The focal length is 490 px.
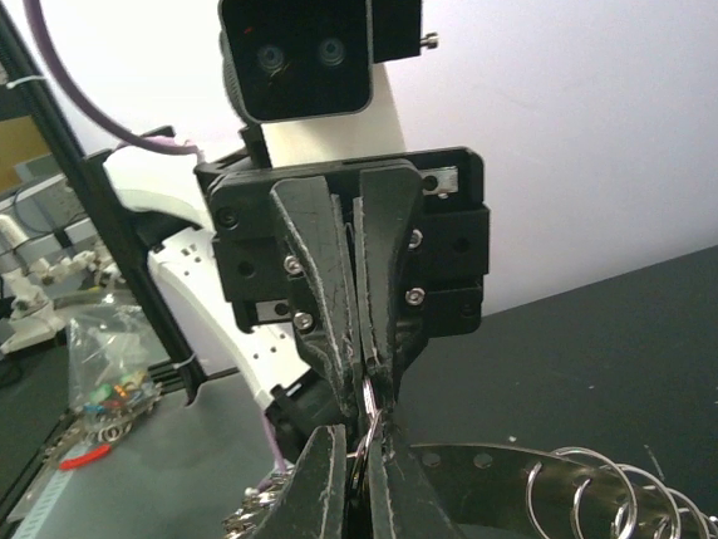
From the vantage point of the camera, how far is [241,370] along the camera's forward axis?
0.476 m

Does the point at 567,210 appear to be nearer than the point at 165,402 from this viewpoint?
Yes

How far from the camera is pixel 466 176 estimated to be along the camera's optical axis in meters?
0.181

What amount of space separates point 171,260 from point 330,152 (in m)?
0.348

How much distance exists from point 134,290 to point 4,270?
0.229 metres

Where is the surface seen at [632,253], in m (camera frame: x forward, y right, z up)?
(0.797, 0.437, 0.026)

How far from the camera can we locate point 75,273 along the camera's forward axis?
120.6 cm

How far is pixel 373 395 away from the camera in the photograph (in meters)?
0.107

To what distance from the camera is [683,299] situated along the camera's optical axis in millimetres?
643

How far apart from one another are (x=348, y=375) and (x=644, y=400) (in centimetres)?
52.2

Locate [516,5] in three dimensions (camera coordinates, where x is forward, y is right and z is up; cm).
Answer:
(64.0, 20.2, 33.9)

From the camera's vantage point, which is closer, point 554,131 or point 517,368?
point 517,368

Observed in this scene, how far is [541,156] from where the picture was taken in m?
0.724

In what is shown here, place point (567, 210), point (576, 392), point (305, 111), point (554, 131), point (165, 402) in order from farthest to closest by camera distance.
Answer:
point (165, 402) > point (567, 210) > point (554, 131) > point (576, 392) > point (305, 111)

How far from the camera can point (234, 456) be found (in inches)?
25.01

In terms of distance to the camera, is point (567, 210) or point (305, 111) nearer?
point (305, 111)

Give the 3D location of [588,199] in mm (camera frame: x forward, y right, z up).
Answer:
(756, 347, 106)

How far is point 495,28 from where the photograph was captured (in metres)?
0.650

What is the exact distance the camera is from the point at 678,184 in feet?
2.475

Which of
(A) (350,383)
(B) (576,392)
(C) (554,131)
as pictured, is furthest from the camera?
(C) (554,131)

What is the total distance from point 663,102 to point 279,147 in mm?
720

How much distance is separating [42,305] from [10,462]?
1591 mm

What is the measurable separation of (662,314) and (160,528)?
2.201ft
